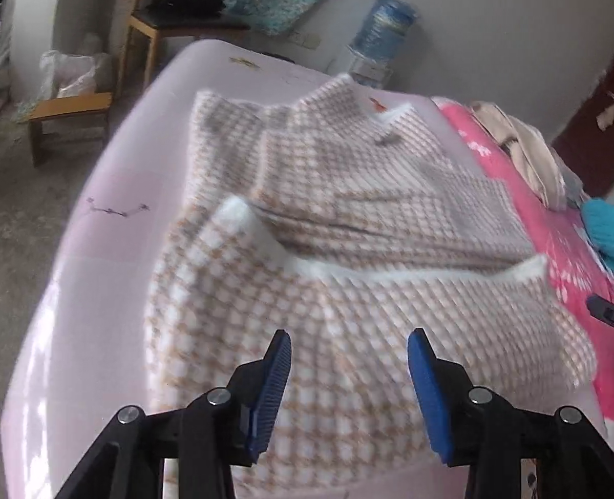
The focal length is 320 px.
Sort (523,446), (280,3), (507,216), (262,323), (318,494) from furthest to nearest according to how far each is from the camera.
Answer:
(280,3) → (507,216) → (262,323) → (318,494) → (523,446)

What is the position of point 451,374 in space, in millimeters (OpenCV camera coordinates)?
(43, 38, 82)

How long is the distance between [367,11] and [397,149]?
1561mm

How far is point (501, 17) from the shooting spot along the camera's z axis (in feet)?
4.517

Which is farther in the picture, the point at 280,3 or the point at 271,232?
the point at 280,3

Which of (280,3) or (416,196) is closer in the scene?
(416,196)

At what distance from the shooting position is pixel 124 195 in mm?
223

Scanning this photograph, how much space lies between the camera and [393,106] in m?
0.593

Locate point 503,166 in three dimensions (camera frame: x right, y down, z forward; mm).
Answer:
(399, -178, 546)

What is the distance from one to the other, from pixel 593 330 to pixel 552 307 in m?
0.159

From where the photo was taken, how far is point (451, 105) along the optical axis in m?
0.707

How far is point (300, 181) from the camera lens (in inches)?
10.43

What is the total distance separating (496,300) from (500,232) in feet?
0.460

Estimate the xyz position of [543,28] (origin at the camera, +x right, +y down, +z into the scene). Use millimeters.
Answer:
(1648, -1687, 1389)

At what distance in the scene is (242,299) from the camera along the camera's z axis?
0.178 meters

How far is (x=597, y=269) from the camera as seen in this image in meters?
0.482

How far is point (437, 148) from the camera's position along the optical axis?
0.427 metres

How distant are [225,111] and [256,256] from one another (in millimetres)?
179

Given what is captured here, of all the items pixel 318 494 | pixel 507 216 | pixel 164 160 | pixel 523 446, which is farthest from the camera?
pixel 507 216

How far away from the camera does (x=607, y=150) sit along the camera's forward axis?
5.675 ft

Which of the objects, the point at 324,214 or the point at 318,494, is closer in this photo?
the point at 318,494

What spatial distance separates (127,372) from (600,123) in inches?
132.49

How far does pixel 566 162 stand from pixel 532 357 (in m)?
3.083
